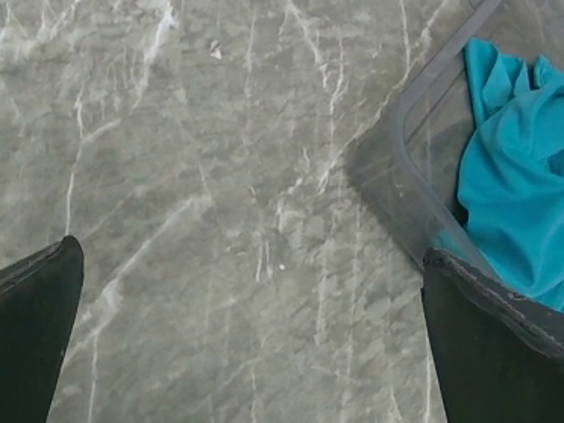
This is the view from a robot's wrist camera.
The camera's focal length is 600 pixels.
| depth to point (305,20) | 18.8 inches |
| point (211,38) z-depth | 16.6 inches |
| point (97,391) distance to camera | 13.0 inches |
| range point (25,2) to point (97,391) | 9.3 inches |
